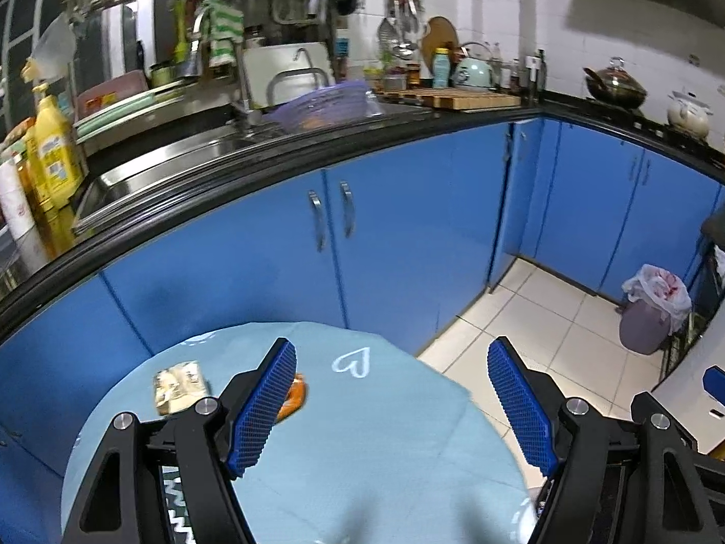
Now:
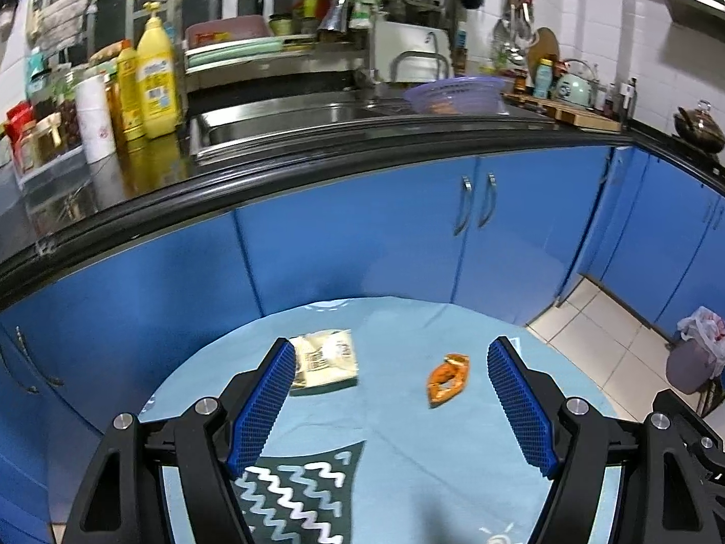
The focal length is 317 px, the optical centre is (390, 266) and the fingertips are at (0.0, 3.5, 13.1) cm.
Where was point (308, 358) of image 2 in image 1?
[171, 389]
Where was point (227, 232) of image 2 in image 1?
[103, 288]
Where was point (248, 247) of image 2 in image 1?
[121, 299]
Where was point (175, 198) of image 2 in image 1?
[66, 265]
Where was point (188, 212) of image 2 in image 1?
[75, 276]
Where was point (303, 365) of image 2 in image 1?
[167, 394]
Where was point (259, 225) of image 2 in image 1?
[124, 279]
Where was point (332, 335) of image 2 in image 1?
[184, 367]
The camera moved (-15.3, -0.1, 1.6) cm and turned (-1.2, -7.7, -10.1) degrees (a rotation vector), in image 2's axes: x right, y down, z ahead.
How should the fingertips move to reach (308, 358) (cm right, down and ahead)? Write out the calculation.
Match in image 1: (171, 389)
Lens distortion: too large to triangulate
Estimated depth ≈ 30.6 cm
Right of the camera ≈ -8.4 cm
Down from the camera ≈ 9.4 cm
Offset = (right, down, depth) − fingertips = (-8.4, 9.4, 30.6) − (0.0, 3.5, 13.1) = (-8.4, 5.9, 17.5) cm
Is that point where the fingertips would close? no
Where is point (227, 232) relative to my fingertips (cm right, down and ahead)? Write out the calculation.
Match in image 1: (103, 288)
Lens distortion: too large to triangulate
Estimated depth ≈ 30.7 cm
Right of the camera ≈ -17.5 cm
Down from the camera ≈ -3.7 cm
Offset = (right, down, depth) − fingertips = (-17.5, -3.7, 30.7) − (0.0, 3.5, 13.1) = (-17.5, -7.2, 17.6) cm
Is that point where the fingertips would close? no
